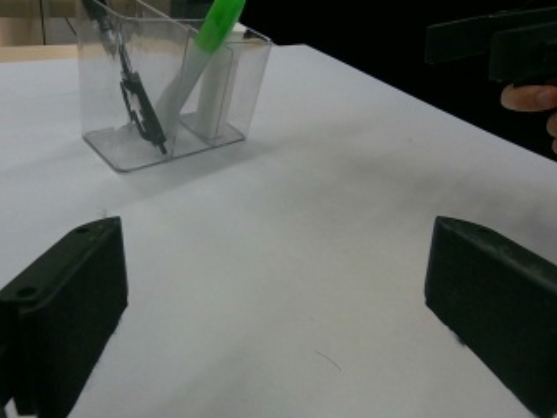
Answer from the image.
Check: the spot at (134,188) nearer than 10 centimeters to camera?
no

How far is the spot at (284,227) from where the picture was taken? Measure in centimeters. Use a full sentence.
The estimated depth of the spot at (284,227) from the camera is 25.2 centimeters.

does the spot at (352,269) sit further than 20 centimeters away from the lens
yes

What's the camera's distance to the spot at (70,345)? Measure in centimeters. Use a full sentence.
The camera sees the spot at (70,345) at a depth of 6.8 centimeters.

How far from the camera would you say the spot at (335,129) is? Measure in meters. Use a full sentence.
The spot at (335,129) lies at roughly 0.405 meters from the camera.

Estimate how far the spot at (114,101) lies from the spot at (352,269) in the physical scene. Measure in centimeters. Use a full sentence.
Measured in 3D, the distance from the spot at (352,269) to the spot at (114,101) is 17.9 centimeters.

